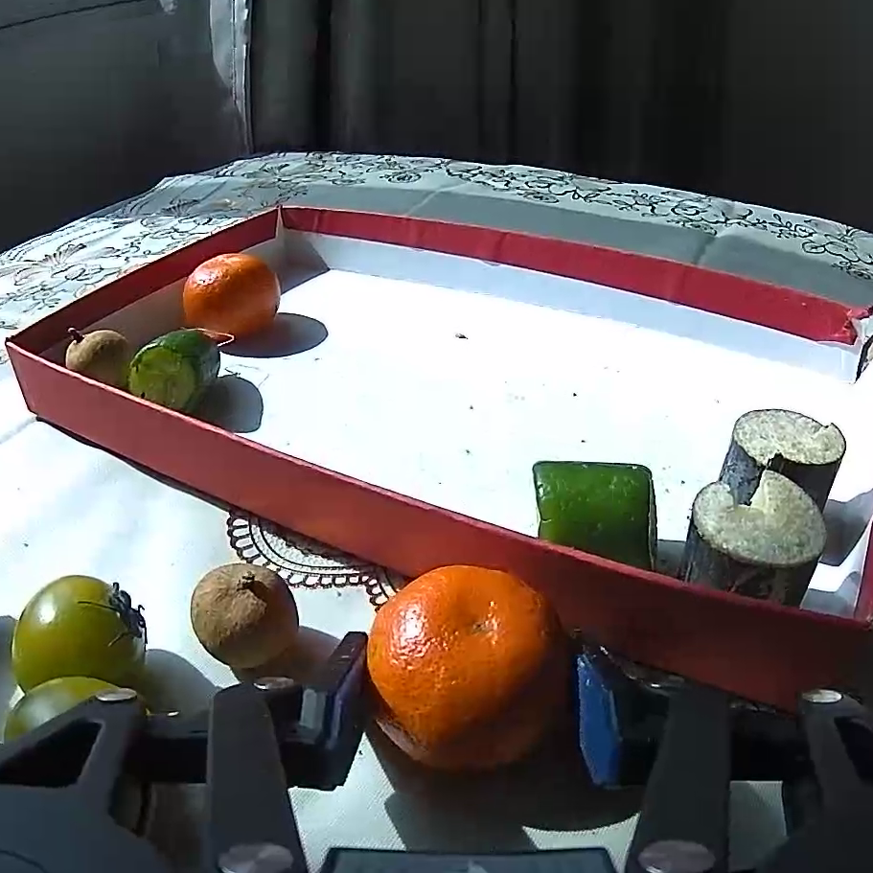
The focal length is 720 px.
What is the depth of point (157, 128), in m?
0.757
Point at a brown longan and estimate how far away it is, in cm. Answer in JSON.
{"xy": [95, 355], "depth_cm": 25.5}
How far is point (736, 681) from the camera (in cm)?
15.7
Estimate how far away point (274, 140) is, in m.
0.716
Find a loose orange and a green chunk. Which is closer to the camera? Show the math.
Loose orange: pixel (464, 663), depth ≈ 13.3 cm
Green chunk: pixel (593, 511), depth ≈ 17.4 cm
Depths: 13.3 < 17.4
Closer to the camera: loose orange
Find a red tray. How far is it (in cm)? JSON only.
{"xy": [378, 516], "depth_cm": 17.8}
